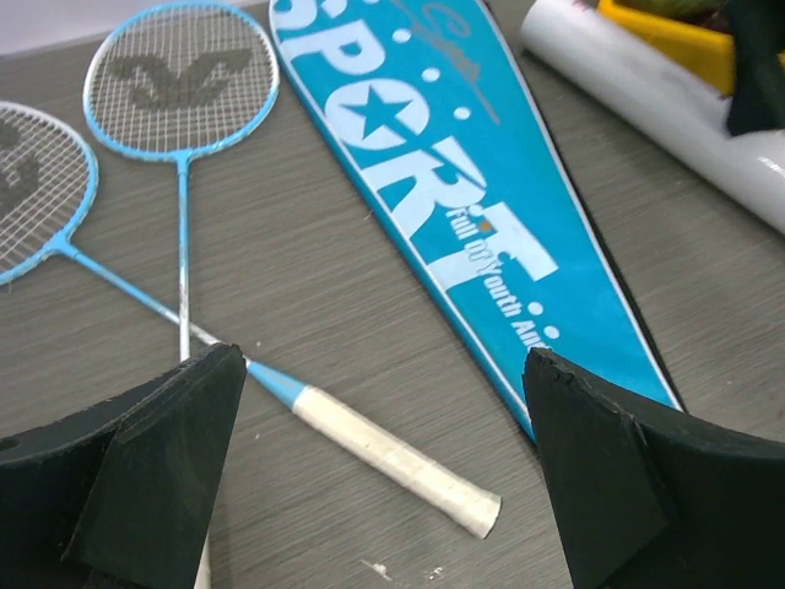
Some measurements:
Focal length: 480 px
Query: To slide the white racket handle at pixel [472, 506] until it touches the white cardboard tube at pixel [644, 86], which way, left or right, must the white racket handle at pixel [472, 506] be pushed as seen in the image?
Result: right
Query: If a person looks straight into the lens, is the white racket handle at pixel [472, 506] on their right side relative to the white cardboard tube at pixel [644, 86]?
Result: yes
